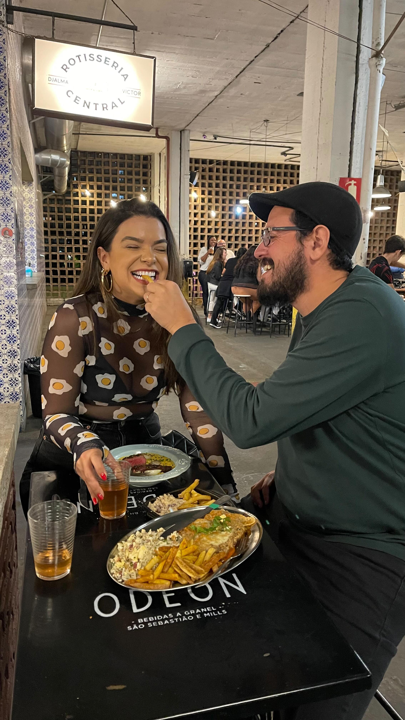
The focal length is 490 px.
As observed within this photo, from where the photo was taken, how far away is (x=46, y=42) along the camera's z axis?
13.0ft

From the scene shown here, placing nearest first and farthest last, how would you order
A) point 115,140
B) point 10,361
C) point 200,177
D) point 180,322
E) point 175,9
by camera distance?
point 180,322
point 10,361
point 175,9
point 115,140
point 200,177

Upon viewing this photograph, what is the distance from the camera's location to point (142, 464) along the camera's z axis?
134 centimetres

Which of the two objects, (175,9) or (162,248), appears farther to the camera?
(175,9)

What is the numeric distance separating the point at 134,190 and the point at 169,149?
2.41 m

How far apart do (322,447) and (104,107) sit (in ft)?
13.1

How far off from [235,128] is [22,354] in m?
7.69

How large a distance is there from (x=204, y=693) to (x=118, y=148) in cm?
1208

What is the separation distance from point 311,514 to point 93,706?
0.70 m

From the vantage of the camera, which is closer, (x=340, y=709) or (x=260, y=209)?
(x=340, y=709)

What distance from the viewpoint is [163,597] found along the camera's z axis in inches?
33.4

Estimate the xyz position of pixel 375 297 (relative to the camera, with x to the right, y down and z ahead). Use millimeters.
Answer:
(390, -141, 1110)

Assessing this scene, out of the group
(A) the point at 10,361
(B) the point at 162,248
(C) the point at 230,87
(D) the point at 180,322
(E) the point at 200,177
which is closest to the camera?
(D) the point at 180,322

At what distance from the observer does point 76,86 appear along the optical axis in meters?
4.07

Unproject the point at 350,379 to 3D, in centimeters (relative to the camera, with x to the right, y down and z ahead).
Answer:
(31, 4, 105)

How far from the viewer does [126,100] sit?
4242mm

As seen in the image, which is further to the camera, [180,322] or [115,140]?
[115,140]

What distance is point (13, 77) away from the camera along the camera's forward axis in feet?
14.0

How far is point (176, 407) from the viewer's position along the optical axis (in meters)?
4.64

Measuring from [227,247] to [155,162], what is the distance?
2.74 metres

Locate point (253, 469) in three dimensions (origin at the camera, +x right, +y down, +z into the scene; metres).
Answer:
(0.35, 0.75, 3.35)

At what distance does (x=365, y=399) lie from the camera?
112cm

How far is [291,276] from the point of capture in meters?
1.29
